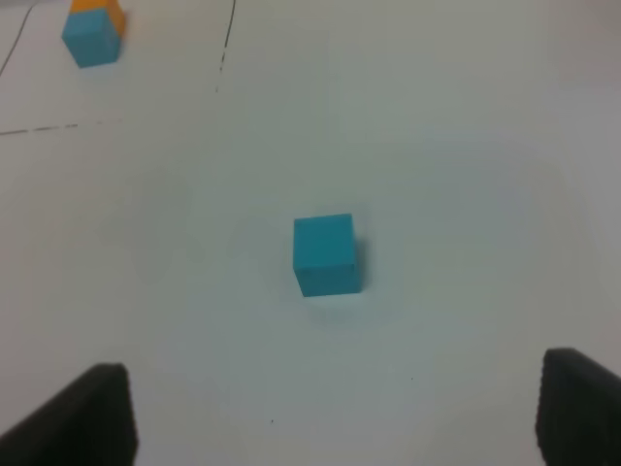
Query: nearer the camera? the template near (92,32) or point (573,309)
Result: point (573,309)
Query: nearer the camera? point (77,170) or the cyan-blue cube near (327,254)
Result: cyan-blue cube near (327,254)
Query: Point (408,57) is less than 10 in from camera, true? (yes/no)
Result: no
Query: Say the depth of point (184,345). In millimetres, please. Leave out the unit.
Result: 409
